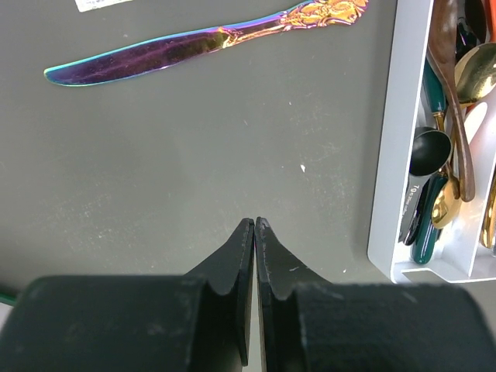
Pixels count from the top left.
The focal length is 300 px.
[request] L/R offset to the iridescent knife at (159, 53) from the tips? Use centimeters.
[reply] Probably 6.6 centimeters to the left.
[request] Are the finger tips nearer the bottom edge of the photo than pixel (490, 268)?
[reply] No.
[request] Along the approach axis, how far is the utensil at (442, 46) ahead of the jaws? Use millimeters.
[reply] I'd say 128 millimeters.
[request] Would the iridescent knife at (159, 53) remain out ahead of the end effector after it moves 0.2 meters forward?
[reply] no
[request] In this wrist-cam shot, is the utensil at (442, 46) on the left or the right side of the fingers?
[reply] Confirmed: right.
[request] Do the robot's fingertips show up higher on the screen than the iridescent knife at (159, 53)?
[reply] No.
